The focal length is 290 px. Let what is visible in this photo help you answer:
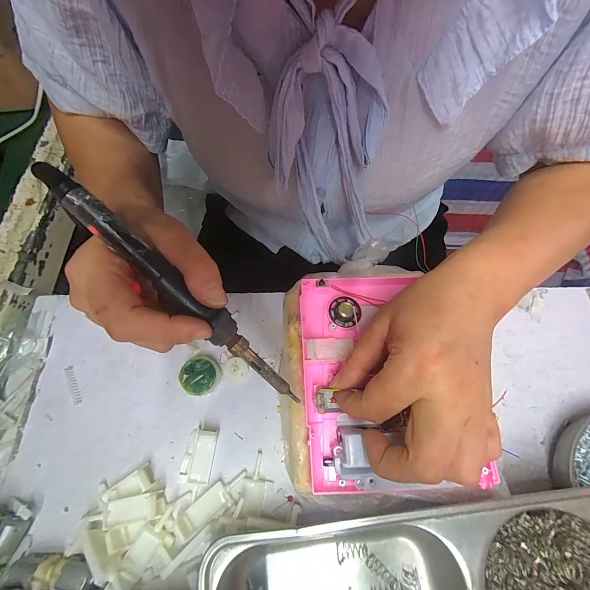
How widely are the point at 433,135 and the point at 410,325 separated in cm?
14.9

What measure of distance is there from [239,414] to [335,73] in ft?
0.867

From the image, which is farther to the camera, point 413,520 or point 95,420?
point 95,420

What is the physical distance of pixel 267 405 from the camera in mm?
259

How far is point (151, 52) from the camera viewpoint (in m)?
0.204

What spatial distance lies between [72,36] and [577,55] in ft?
1.095

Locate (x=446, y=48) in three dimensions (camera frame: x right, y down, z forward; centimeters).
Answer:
(8.9, -14.5, 17.1)

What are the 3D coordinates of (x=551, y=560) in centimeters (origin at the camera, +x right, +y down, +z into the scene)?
(16.2, 16.8, 18.3)

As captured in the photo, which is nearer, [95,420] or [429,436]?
[429,436]

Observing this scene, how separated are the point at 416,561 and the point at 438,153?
0.307m

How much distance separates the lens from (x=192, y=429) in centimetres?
25.1

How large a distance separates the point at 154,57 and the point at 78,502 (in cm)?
34.3

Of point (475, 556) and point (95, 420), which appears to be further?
point (95, 420)

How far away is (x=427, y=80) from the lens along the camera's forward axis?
0.595 feet

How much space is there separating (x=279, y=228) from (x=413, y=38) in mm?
212

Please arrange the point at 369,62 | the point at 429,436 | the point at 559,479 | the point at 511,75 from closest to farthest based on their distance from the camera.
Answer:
1. the point at 429,436
2. the point at 369,62
3. the point at 511,75
4. the point at 559,479

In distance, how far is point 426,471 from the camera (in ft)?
0.470

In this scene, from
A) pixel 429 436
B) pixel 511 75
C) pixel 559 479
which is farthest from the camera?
pixel 559 479

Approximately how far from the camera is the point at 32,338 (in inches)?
10.75

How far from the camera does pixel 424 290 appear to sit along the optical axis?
18.9cm

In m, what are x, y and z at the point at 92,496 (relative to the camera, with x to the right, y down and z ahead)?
(-0.163, 0.162, 0.232)

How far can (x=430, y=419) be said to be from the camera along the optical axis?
0.153 meters

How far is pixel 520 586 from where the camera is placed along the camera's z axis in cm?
18.0
